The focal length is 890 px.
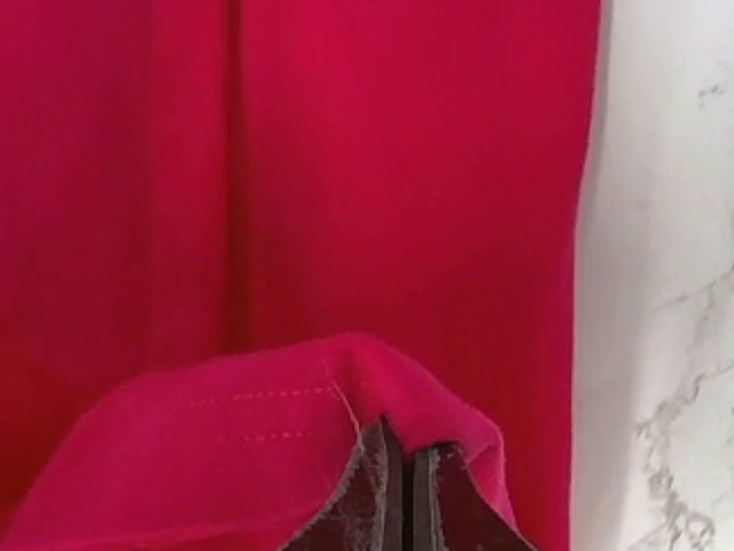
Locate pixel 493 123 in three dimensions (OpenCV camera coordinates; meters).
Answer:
(0.035, -0.041, 0.242)

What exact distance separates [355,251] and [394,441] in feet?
0.413

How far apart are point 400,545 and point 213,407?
0.074 meters

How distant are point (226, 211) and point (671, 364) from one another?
0.449 feet

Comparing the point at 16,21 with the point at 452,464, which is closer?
the point at 452,464

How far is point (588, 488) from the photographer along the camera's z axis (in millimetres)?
250

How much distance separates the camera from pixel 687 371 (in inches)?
9.37

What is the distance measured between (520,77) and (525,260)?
1.94 inches

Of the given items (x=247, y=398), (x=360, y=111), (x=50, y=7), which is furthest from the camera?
(x=50, y=7)

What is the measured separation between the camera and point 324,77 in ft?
0.835

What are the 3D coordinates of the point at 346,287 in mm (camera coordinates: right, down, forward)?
(-6, 4, 258)

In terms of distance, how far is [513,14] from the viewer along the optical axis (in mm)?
238

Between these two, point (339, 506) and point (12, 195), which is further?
point (12, 195)

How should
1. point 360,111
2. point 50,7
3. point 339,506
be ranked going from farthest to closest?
point 50,7 > point 360,111 > point 339,506

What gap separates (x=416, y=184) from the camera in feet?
0.817

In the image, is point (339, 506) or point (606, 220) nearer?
point (339, 506)

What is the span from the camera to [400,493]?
112 mm

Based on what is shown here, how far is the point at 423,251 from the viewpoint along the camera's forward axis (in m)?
0.250

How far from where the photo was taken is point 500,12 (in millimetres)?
239

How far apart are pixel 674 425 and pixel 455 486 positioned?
5.91 inches

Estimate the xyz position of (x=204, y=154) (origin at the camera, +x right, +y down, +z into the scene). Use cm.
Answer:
(-4.8, -3.5, 26.6)

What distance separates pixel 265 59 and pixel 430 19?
0.164 feet

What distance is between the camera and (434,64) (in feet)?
0.804
